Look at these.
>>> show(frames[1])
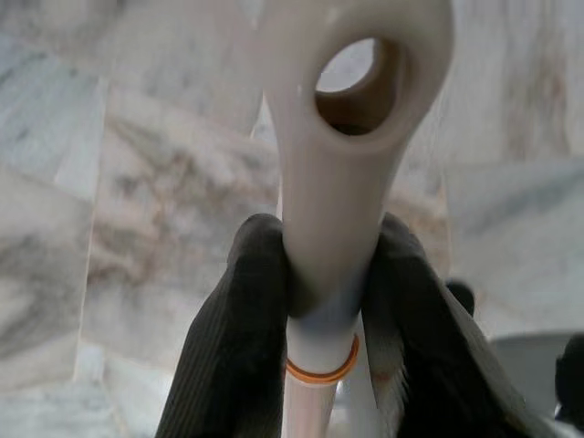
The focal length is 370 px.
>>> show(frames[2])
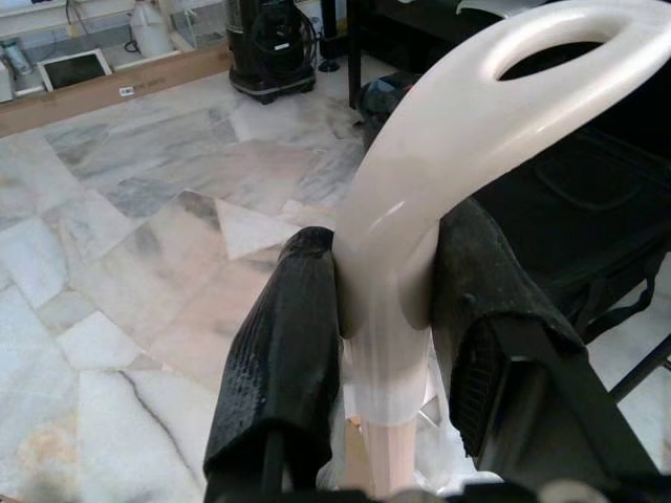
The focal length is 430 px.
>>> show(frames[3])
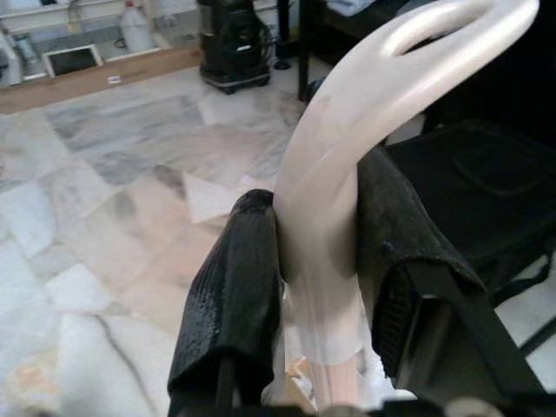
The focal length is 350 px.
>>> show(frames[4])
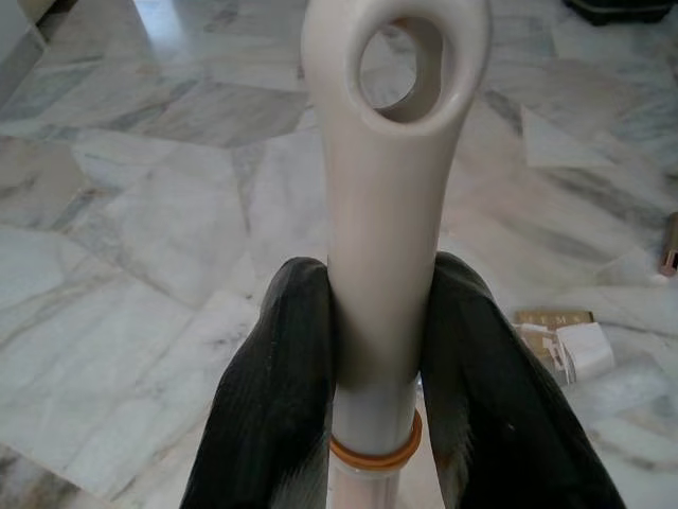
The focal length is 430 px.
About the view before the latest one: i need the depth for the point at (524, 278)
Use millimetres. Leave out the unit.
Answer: 910
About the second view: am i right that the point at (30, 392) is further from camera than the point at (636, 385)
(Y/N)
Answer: Y
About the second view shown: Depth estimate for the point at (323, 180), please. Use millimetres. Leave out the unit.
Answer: 1325
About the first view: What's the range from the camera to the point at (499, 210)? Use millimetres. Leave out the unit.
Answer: 684
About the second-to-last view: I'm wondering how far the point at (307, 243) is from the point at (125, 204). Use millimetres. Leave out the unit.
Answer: 1207
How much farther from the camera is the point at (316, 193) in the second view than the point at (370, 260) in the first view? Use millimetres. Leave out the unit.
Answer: 1204
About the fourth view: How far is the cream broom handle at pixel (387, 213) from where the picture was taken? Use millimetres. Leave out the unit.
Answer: 69
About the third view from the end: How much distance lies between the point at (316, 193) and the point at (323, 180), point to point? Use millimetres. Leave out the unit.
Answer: 64
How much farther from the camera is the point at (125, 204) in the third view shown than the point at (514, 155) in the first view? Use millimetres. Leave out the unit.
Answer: 480
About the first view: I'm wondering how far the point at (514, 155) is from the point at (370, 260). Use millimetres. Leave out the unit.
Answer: 734
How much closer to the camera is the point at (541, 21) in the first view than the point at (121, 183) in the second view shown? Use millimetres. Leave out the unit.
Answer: 666
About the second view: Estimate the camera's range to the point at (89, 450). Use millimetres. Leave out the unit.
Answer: 808
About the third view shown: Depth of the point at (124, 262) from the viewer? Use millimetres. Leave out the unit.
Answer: 1001
